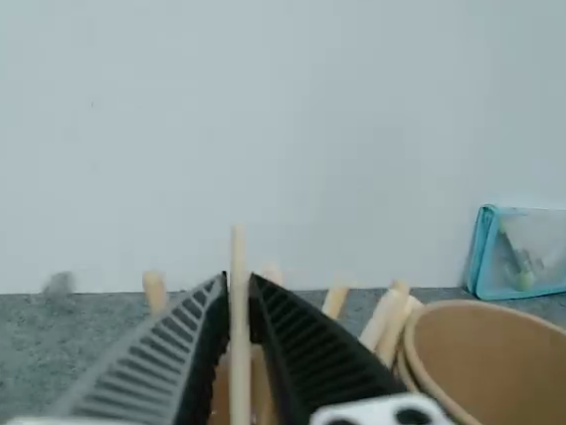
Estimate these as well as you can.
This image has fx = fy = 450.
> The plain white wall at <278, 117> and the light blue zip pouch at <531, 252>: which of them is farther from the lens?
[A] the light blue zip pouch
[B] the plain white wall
A
